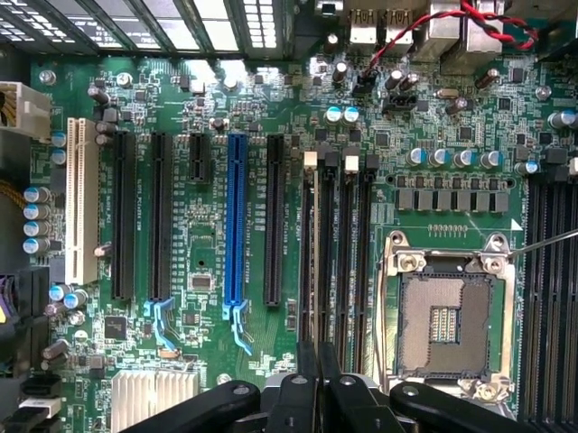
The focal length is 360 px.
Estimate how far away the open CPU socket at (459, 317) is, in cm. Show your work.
Actual span ≈ 6.6 cm
Edge pixels: (396, 316), (512, 319)
Apparent span = √((512 - 396)² + (319 - 316)²) = 116 px
Depth = focal length · actual span / apparent span = 360 · 6.6 / 116 = 20.5 cm
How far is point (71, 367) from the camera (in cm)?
19.9
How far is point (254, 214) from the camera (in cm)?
19.7
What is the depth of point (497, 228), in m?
0.20
